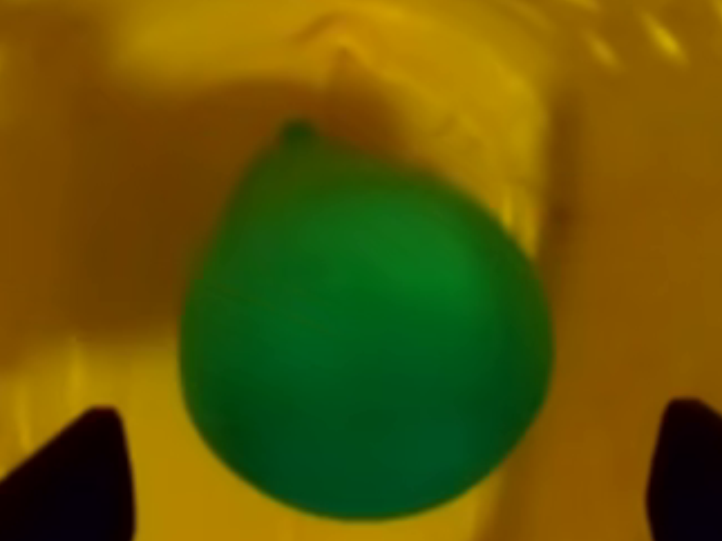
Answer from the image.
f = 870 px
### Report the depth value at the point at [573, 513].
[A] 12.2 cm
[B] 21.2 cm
B

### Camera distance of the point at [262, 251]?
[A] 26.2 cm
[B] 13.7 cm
B

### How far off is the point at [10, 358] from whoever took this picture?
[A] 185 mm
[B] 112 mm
A

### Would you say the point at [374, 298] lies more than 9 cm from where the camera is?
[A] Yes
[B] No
A

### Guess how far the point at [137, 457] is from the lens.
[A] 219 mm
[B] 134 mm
A

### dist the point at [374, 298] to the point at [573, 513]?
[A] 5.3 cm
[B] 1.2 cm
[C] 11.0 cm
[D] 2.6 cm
C

